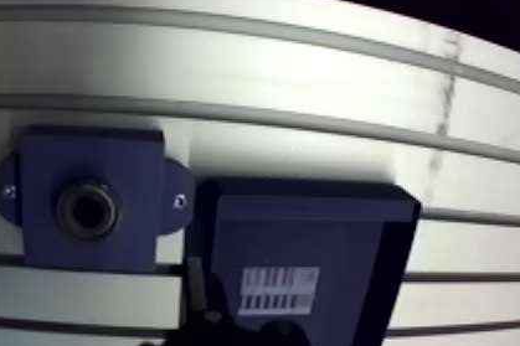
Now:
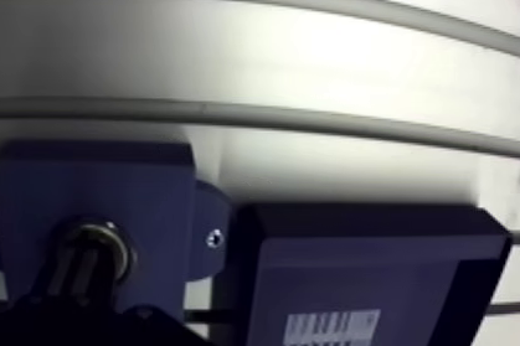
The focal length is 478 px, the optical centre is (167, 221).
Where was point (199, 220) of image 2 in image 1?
[168, 186]
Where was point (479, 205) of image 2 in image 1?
[396, 183]
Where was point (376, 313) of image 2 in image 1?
[316, 270]
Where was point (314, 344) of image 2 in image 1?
[266, 295]
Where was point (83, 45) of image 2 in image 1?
[95, 58]
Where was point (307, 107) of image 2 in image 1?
[253, 105]
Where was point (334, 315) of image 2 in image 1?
[281, 270]
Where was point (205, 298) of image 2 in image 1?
[178, 254]
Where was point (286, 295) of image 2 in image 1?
[241, 251]
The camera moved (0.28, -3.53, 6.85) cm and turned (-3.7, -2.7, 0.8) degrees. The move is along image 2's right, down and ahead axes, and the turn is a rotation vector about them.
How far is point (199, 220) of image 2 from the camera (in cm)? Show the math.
In image 1: (168, 186)
Lens distortion: small
Without the rotation = (168, 186) rotated by (3.7, 2.7, -0.8) degrees = (190, 155)
Disparity in y = 155 - 220 = -65 px
Pixels from centre = 155 - 221 = -66 px
Depth = (focal length * move down - pixels from centre * move ahead) / disparity = (478 * (-3.53) - (-66) * 6.85) / (-65) = (-1687.34 - (-452.1)) / (-65) = -1235.24 / (-65) = 19.0 cm
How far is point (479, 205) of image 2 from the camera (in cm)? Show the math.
In image 1: (396, 183)
Lens distortion: too large to triangulate
Depth by eye ≈ 20.2 cm
